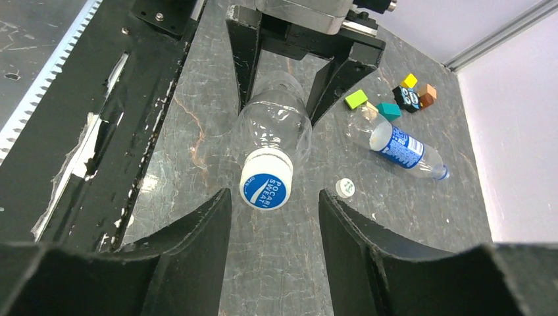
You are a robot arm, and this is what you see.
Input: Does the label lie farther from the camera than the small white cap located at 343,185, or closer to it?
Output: closer
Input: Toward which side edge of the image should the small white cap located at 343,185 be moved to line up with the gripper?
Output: left
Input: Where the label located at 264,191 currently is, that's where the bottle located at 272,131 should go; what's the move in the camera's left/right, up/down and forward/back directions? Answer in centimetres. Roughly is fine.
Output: left: 0 centimetres, down: 4 centimetres, back: 3 centimetres
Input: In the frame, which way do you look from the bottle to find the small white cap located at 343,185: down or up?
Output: down
